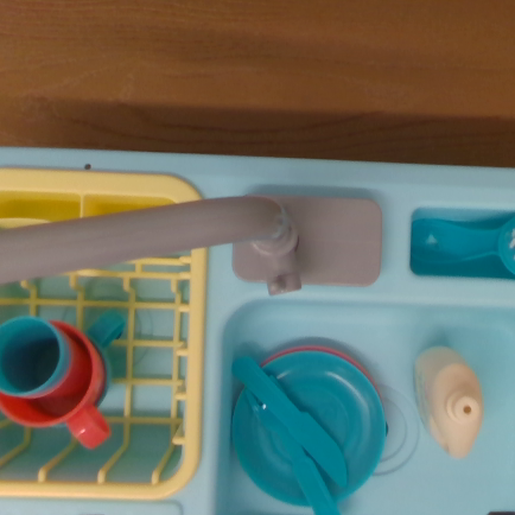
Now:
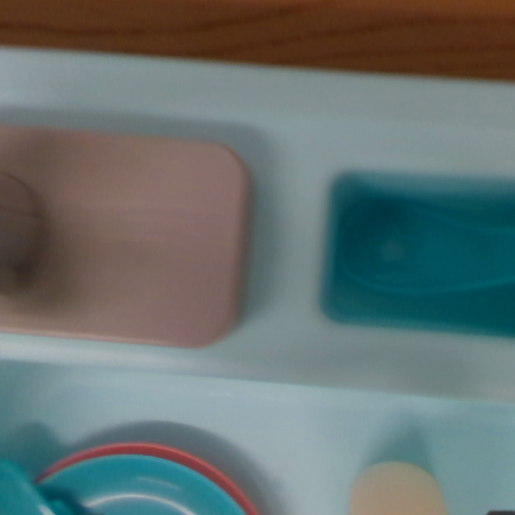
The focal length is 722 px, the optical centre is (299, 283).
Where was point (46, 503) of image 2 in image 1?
[267, 376]
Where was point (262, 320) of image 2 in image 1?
[386, 275]
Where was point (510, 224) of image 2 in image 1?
[488, 229]
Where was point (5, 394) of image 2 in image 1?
[241, 324]
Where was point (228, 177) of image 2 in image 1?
[375, 214]
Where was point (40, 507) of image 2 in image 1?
[266, 377]
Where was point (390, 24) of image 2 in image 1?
[414, 124]
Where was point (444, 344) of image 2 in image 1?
[464, 282]
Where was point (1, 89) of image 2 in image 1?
[267, 179]
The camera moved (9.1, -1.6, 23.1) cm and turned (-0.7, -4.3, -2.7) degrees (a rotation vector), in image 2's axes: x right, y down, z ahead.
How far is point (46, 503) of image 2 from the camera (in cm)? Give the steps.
Same point in image 1: (267, 376)
Lens distortion: small
With the camera's turn undone = (267, 376) rotated by (0.7, 4.3, 2.7) degrees = (317, 367)
Parallax in x = 317 − 46 = 271 px
Pixels from centre = 317 − 299 = 18 px
Depth = (focal length × move right − pixels from centre × move ahead) ÷ parallax = (722 × 9.1 − 18 × 23.1) ÷ 271 = (6570.2 − 415.8) ÷ 271 = 6154.4 ÷ 271 = 22.7 cm
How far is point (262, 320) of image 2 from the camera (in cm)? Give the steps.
Same point in image 1: (386, 275)
Lens distortion: small
With the camera's turn undone = (386, 275) rotated by (0.7, 4.3, 2.7) degrees = (442, 271)
Parallax in x = 442 − 262 = 180 px
Pixels from centre = 442 − 299 = 143 px
Depth = (focal length × move right − pixels from centre × move ahead) ÷ parallax = (722 × 9.1 − 143 × 23.1) ÷ 180 = (6570.2 − 3303.3) ÷ 180 = 3266.9 ÷ 180 = 18.1 cm
